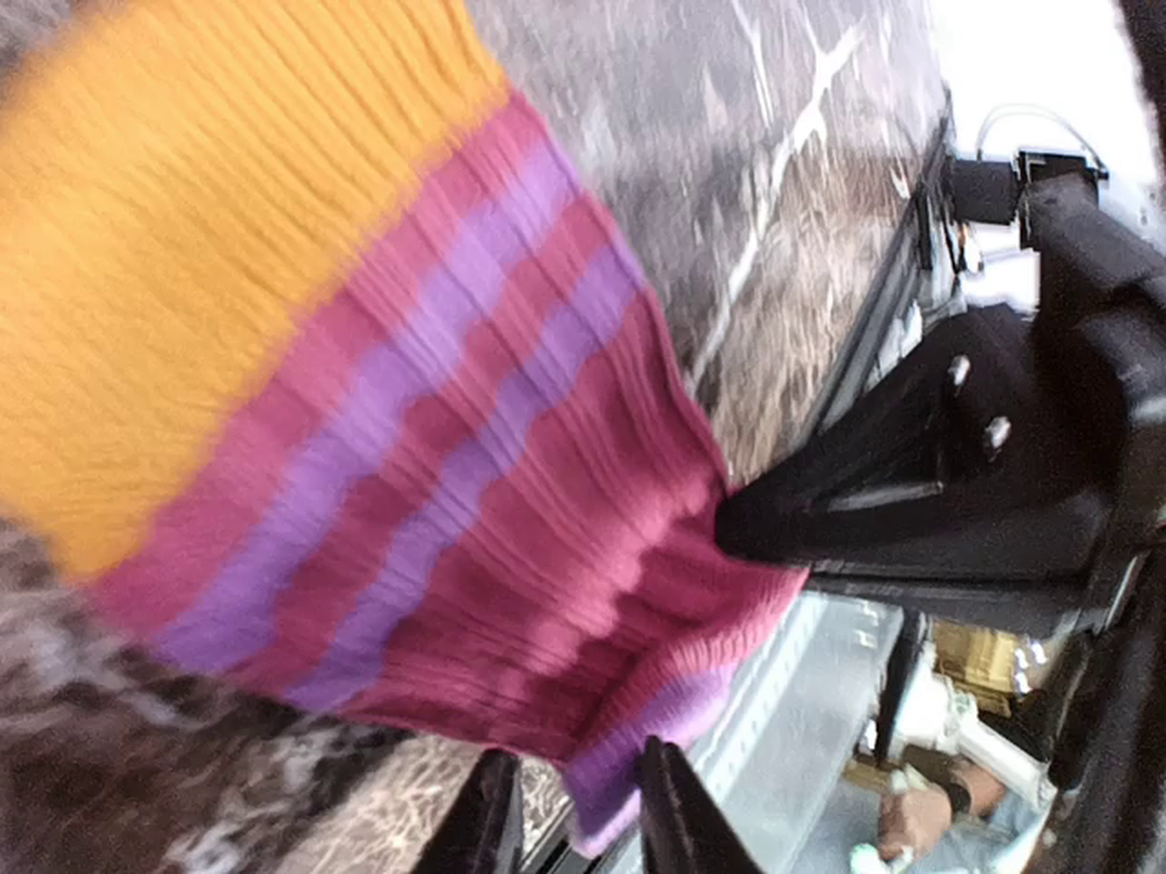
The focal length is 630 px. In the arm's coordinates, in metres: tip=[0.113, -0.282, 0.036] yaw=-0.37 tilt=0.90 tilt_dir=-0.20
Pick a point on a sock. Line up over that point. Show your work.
Sock: pixel (354, 436)
Spot straight below the gripper: (488, 713)
Offset right in the image: about -0.015 m
Offset up in the image: about 0.054 m
Image right, in the arm's axes = (cos(yaw), sin(yaw)) = (cos(-0.37), sin(-0.37)) = (0.932, -0.362)
Image up, in the arm's axes = (-sin(yaw), cos(yaw)) = (0.362, 0.932)
Move = offset right * image right + offset up * image up = -0.015 * (0.932, -0.362) + 0.054 * (0.362, 0.932) = (0.006, 0.056) m
Target = tip + move = (0.113, -0.282) + (0.006, 0.056) = (0.119, -0.226) m
Distance to move = sqrt(0.006^2 + 0.056^2) = 0.056 m
Lined up already (within 0.02 m)? 0.056 >= 0.02, so no
